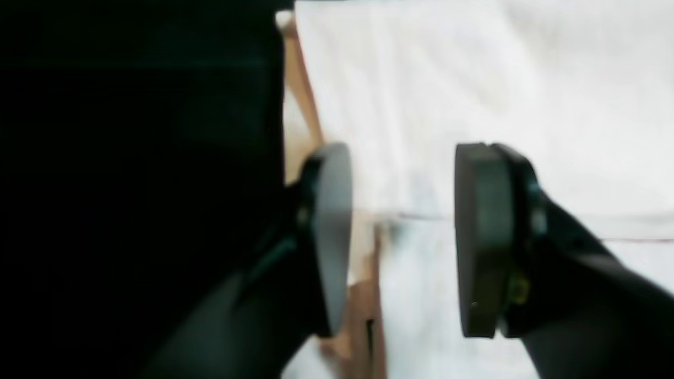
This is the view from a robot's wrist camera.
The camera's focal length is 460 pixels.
From where this photo was taken, how far away is the spot at (587, 354)? Reply in plain English.
Depth: 6.6 cm.
Please compute the straight-line distance between the spot at (497, 30) and the spot at (583, 343). Reply in plain English.
Just about 11.2 cm.
Need to know how much deeper the spot at (261, 99) is than the spot at (614, 70). Reply in plain English.
Depth difference is 3.5 cm.
depth from camera for the spot at (497, 30)
Reply in plain English.
I'd estimate 14.7 cm.
i need the depth for the spot at (583, 343)
Reply in plain English.
About 6.7 cm from the camera.
Estimate, in the real 3D scene, the distance from the spot at (614, 70) to the spot at (400, 109). Reply in plain English.
Around 7.2 cm, point to point.
If I'm looking through this camera, how far away is the spot at (400, 109)? Reply in plain English.
Roughly 15.8 cm.
